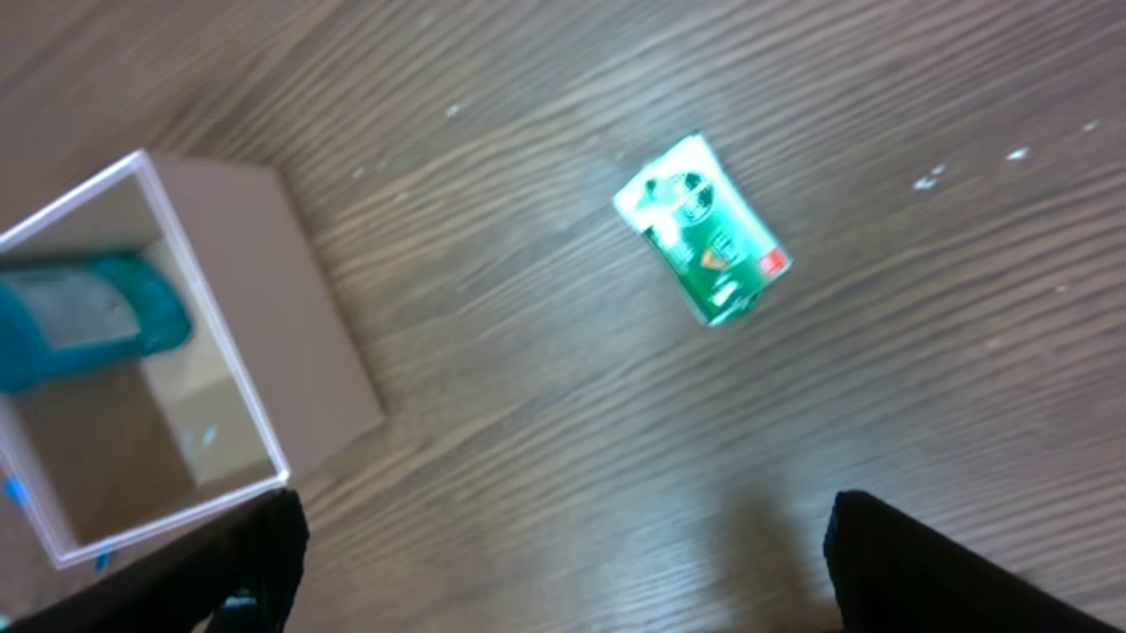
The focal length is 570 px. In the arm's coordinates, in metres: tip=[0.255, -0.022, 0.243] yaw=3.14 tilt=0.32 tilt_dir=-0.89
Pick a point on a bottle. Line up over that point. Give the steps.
Bottle: pixel (92, 310)
Going straight down, the gripper lands at: (647, 296)
Error right in the image ~ -0.346 m
Error up in the image ~ -0.012 m
Image right, in the arm's axes = (cos(yaw), sin(yaw)) = (cos(3.14), sin(3.14)) = (-1.000, 0.002)
Image up, in the arm's axes = (-sin(yaw), cos(yaw)) = (-0.002, -1.000)
Move = error right * image right + error up * image up = -0.346 * (-1.000, 0.002) + (-0.012) * (-0.002, -1.000) = (0.346, 0.011) m
Target = tip + move = (0.255, -0.022) + (0.346, 0.011) = (0.601, -0.011) m
Length of the move = sqrt(0.346**2 + 0.011**2) = 0.346 m
Lined up before the move (within 0.02 m)? 0.346 >= 0.02, so no
